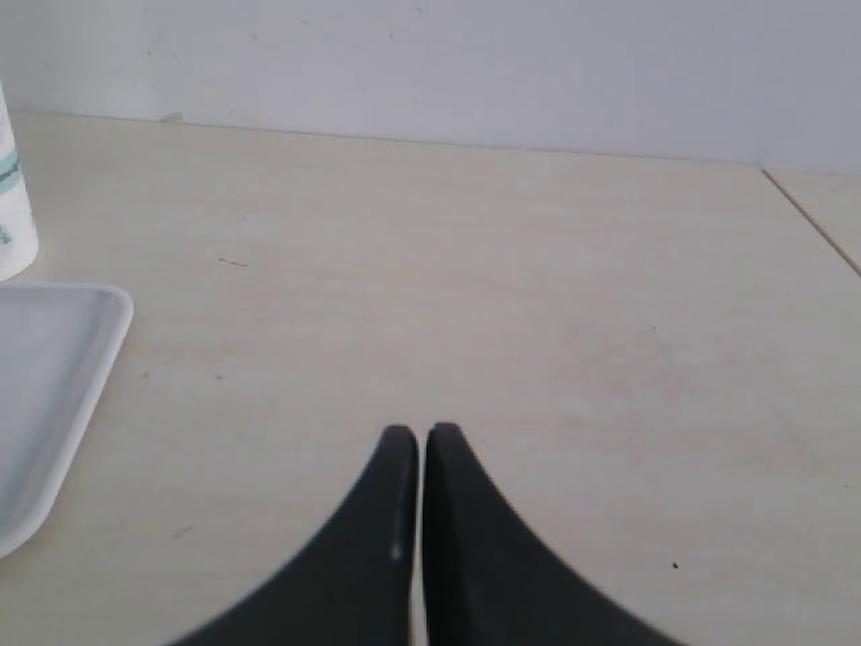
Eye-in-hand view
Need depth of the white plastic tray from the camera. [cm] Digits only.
38.4
